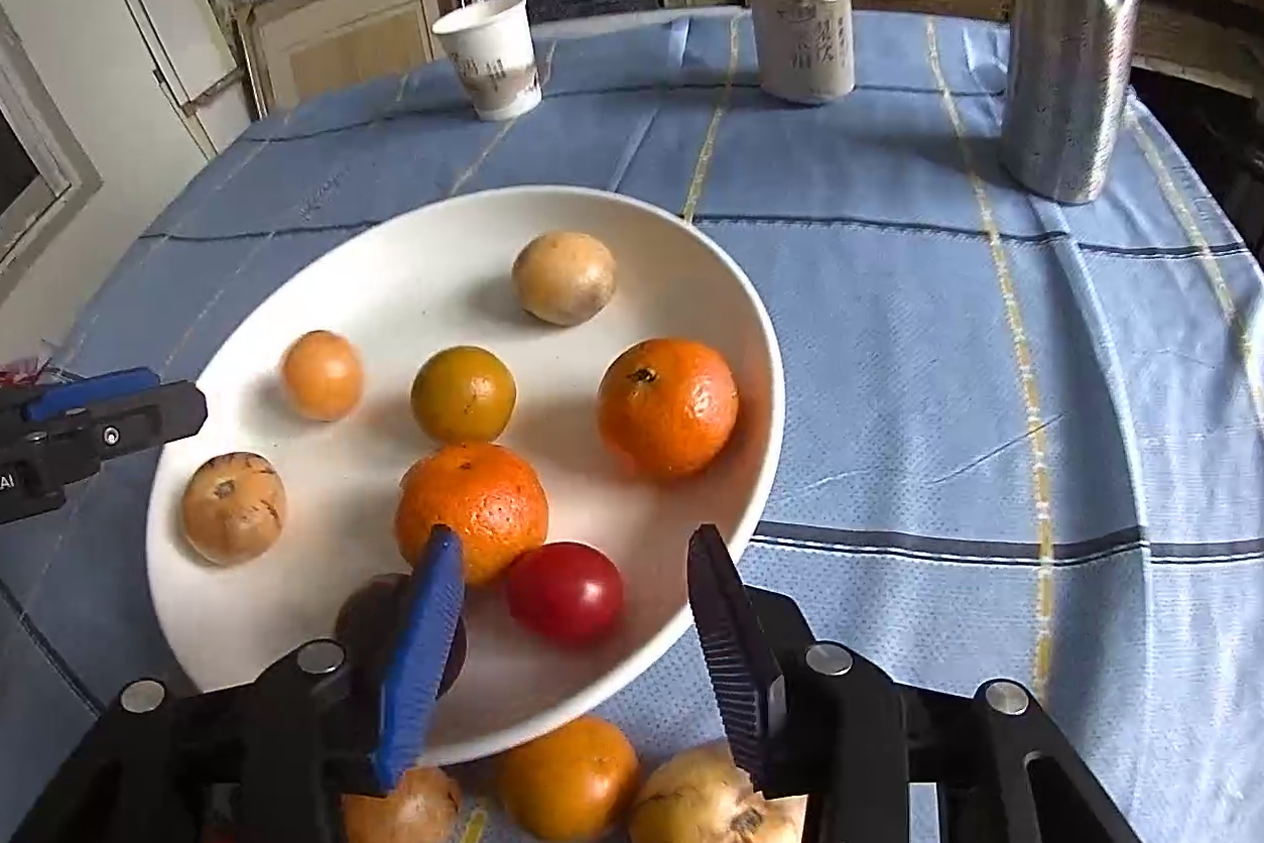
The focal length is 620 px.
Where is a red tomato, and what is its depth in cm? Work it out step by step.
Position in the image: (564, 592)
Edges: (508, 568), (621, 617)
Apparent size = sqrt((621 - 508)**2 + (617 - 568)**2) = 123 px
Actual size ~ 3.3 cm
Depth = focal length * actual size / apparent size = 620 * 3.3 / 123 = 16.6 cm
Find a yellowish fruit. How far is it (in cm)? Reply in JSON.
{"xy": [710, 823], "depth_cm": 10.9}
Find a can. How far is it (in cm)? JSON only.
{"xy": [803, 29], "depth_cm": 31.2}
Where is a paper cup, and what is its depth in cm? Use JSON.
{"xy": [493, 57], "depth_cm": 39.9}
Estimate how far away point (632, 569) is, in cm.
18.0
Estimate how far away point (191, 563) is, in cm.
20.4
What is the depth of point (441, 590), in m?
0.100
